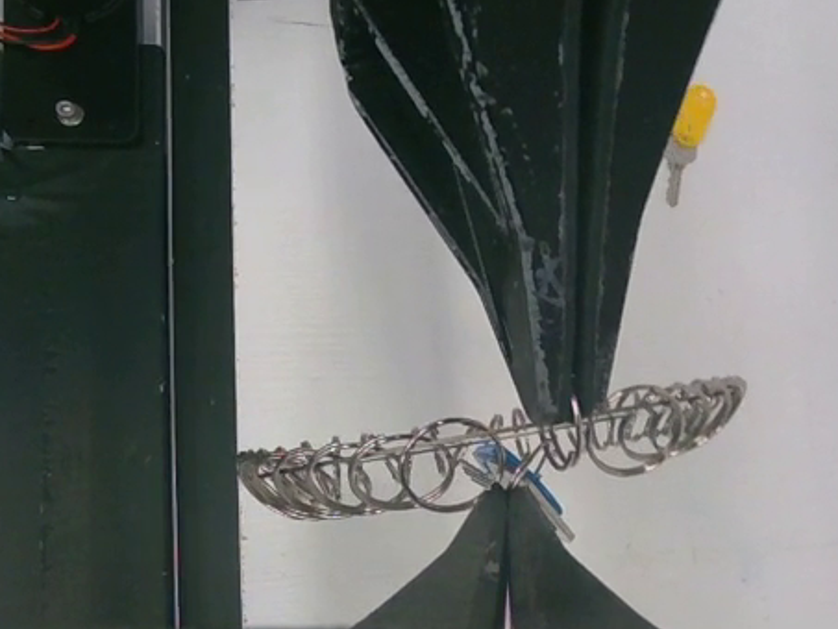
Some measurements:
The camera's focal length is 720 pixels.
* **the yellow key distance from fingertips:** 41.5 centimetres
